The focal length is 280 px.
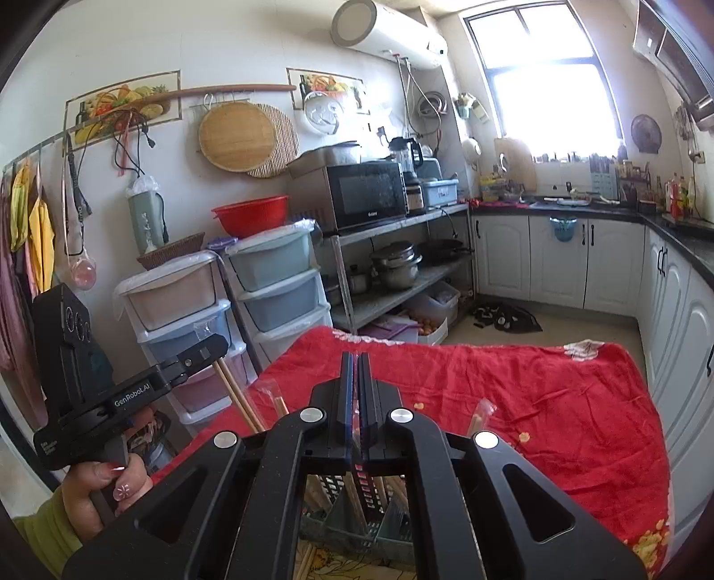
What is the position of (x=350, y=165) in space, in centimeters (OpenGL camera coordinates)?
(-1.7, 51.7, -101.9)

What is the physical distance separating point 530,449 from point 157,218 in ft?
4.134

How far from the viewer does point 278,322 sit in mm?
965

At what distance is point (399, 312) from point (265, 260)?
853 millimetres

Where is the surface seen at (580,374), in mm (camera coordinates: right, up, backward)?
(408, -146, -352)

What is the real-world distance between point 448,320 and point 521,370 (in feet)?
3.909

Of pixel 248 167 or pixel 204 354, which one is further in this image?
pixel 248 167

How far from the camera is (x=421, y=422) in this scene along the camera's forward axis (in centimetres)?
7.4

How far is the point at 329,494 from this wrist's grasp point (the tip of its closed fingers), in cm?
22.8

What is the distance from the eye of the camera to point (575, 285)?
4.353 feet

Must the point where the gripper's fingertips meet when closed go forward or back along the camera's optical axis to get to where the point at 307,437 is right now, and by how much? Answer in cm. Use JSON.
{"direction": "back", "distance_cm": 5.7}

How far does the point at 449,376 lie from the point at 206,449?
47.5 centimetres

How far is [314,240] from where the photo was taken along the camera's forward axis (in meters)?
1.044

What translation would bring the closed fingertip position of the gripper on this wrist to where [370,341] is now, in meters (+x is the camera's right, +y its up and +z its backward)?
(0.038, -0.081, -0.543)

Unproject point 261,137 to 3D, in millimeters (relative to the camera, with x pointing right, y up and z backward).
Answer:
(-431, 723, -1069)

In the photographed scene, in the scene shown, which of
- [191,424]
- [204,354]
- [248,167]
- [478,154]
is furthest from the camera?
[478,154]

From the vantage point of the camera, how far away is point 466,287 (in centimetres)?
183.6

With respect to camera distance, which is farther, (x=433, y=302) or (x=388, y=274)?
(x=433, y=302)

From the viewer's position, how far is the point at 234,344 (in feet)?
2.897

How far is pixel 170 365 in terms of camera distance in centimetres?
14.5

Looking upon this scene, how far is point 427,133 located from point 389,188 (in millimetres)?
1129

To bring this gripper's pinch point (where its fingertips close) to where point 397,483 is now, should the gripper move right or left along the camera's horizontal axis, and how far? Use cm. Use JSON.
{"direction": "right", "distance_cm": 3.8}

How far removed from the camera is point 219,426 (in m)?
0.438

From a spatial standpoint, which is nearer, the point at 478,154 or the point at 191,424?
the point at 191,424

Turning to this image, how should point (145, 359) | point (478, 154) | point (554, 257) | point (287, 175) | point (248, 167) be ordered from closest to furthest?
1. point (145, 359)
2. point (248, 167)
3. point (287, 175)
4. point (554, 257)
5. point (478, 154)

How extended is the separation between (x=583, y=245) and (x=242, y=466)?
1839 mm

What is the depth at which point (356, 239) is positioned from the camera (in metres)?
1.067
